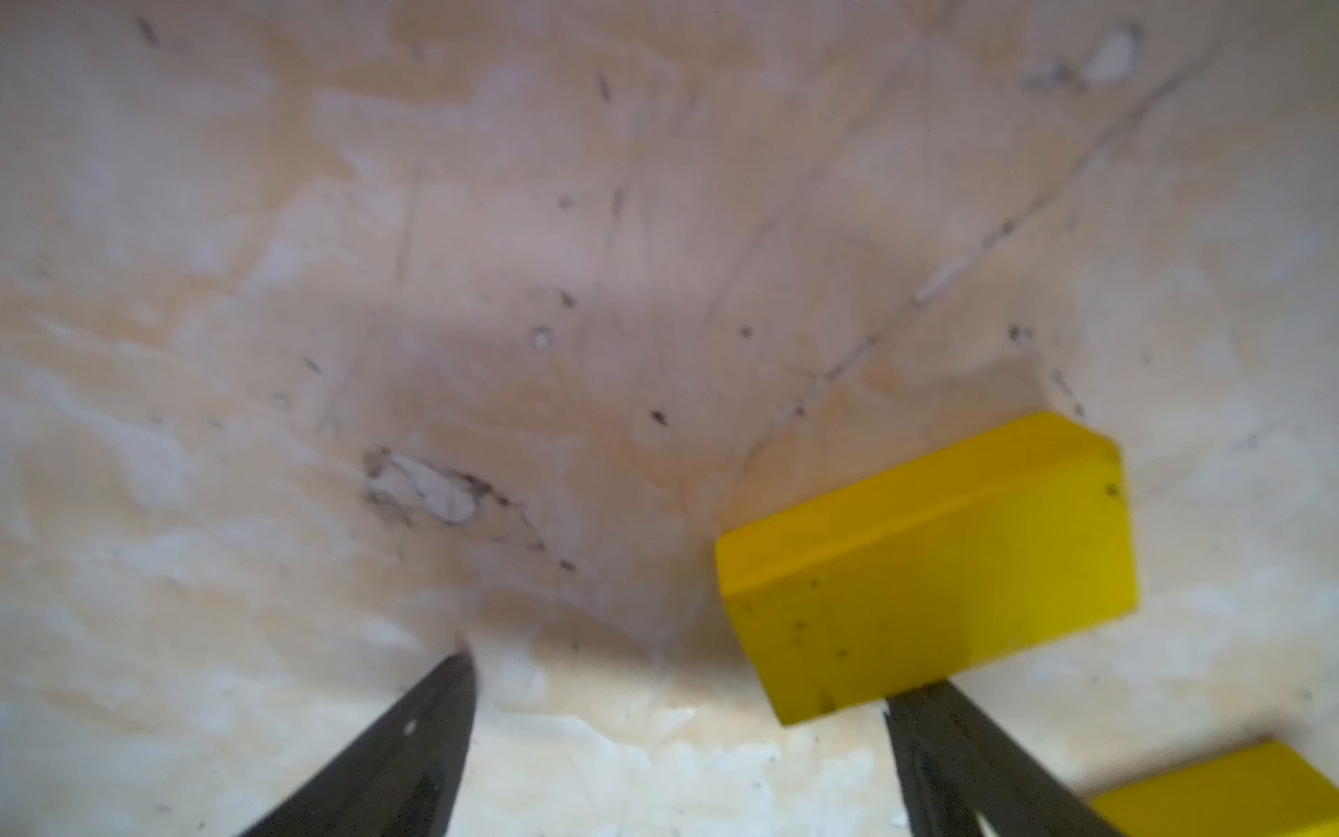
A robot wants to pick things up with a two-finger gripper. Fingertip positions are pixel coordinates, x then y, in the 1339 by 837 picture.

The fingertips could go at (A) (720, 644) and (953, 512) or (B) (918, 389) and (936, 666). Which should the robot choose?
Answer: B

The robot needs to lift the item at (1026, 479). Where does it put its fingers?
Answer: [[857, 423], [936, 668]]

